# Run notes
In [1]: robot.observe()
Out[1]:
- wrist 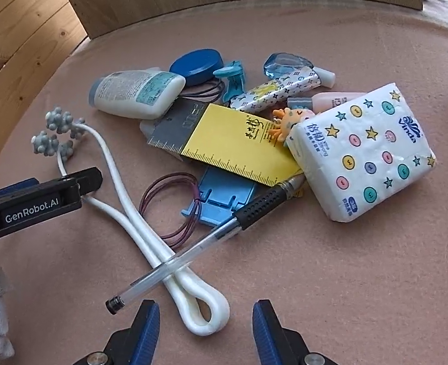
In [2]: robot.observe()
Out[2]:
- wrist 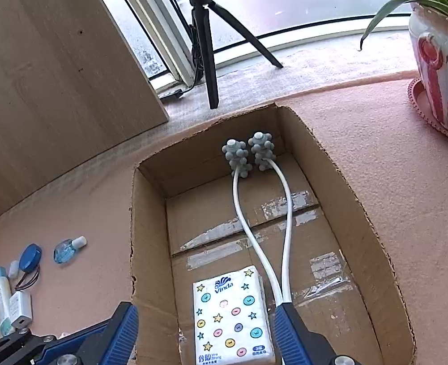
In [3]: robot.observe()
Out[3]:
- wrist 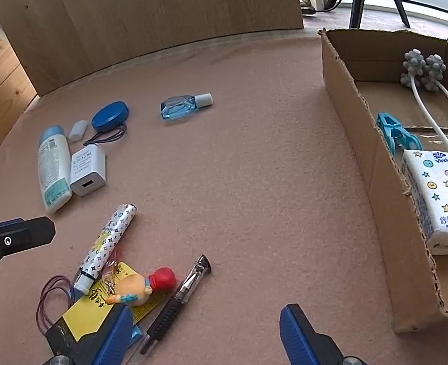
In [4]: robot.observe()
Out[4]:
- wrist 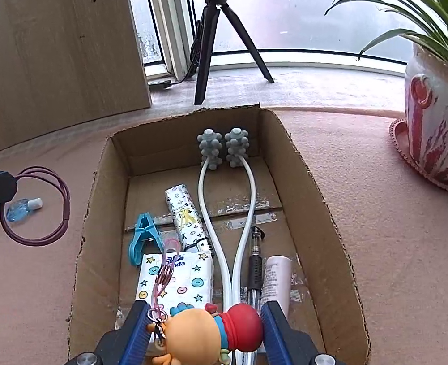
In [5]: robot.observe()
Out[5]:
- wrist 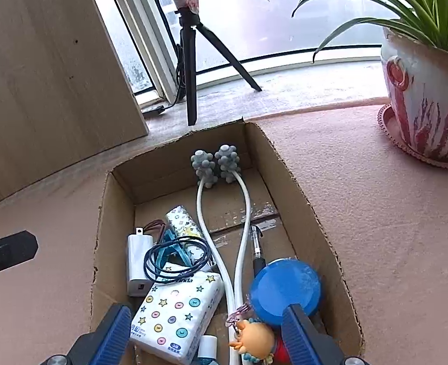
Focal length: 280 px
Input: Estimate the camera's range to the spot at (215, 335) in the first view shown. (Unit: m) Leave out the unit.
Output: 0.128
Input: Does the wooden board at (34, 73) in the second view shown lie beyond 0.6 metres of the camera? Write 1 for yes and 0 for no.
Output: 0
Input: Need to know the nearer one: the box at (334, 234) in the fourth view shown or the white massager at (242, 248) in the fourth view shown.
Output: box
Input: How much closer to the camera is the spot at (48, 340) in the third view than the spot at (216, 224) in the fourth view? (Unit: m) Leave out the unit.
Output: 0.091
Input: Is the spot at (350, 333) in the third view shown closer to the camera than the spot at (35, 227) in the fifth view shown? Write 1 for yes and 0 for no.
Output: 1
